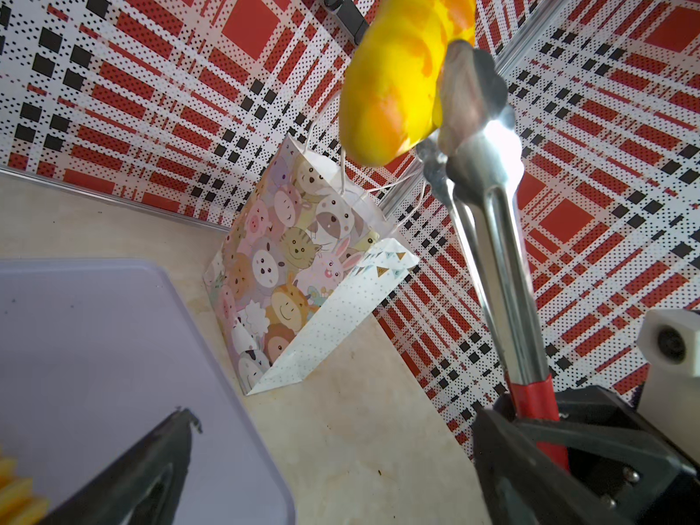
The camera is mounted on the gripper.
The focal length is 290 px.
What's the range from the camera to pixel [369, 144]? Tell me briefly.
12.1 centimetres, roughly.
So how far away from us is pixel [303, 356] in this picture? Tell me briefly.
Its depth is about 40.8 centimetres.
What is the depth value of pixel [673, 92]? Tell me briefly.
Roughly 60.8 centimetres.
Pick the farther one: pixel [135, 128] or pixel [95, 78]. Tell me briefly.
Pixel [135, 128] is more distant.
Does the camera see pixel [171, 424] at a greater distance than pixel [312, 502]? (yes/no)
no
